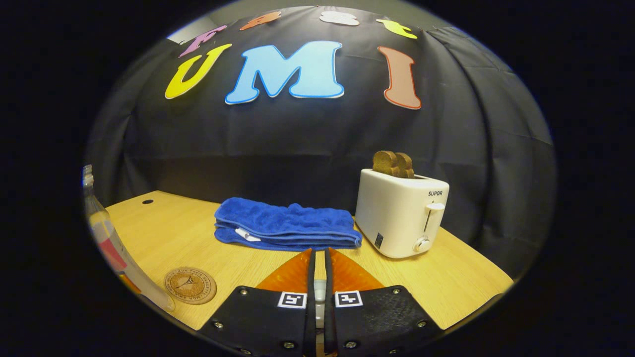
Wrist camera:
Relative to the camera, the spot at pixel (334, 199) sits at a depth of 45.1 cm.
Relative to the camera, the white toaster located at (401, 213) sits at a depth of 21.8 cm.
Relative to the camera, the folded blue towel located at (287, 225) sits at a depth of 29.9 cm.
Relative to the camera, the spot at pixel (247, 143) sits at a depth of 39.9 cm.
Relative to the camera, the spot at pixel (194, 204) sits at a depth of 41.3 cm.
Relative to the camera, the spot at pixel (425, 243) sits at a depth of 21.0 cm.
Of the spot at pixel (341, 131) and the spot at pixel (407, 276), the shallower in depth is the spot at pixel (407, 276).
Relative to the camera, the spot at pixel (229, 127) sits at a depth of 38.5 cm.
